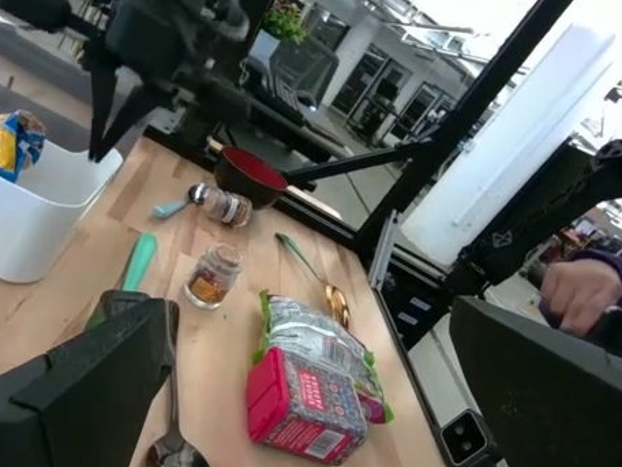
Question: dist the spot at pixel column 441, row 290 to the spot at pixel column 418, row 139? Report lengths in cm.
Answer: My estimate is 31.2 centimeters.

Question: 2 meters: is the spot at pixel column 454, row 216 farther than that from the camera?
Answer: Yes.

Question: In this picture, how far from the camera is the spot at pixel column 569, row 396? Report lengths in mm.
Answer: Its depth is about 74 millimeters.

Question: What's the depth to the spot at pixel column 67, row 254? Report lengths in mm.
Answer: Looks like 368 millimeters.

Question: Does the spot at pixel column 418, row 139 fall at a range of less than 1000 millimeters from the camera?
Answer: Yes.

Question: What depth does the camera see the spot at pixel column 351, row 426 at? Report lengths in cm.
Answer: It's roughly 34.0 centimeters from the lens.

